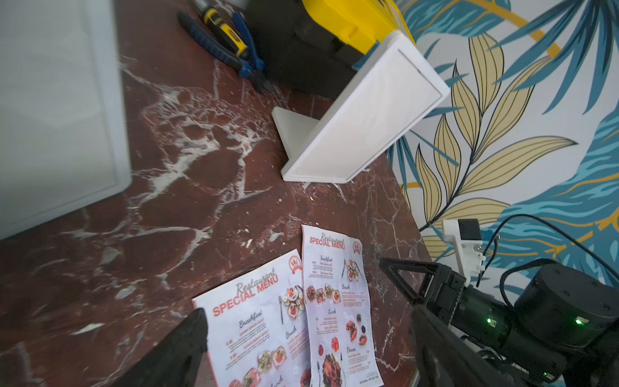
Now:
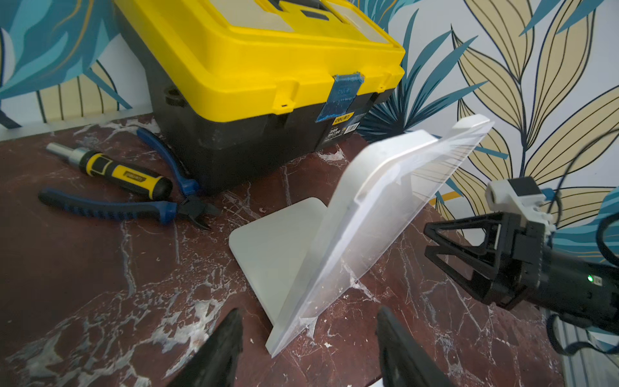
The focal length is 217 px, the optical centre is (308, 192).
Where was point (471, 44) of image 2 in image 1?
[463, 78]
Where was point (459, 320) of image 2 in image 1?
[389, 245]
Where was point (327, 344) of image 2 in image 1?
[311, 198]
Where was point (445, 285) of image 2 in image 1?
[388, 225]
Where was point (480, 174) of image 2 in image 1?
[438, 174]
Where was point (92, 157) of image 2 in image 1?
[210, 9]
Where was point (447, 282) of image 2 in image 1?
[391, 224]
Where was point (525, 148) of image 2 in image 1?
[470, 163]
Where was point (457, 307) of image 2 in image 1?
[391, 239]
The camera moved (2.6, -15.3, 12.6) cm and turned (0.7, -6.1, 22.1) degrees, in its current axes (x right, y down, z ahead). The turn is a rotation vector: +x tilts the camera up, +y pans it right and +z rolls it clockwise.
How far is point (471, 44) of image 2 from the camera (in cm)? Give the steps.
Match in image 1: (463, 78)
Lens distortion: small, but non-square pixels can throw off triangulation
Estimated depth ~ 38.2 cm
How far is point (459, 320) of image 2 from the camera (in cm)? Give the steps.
Match in image 1: (389, 245)
Lens distortion: small, but non-square pixels can throw off triangulation
Estimated depth ~ 33.2 cm
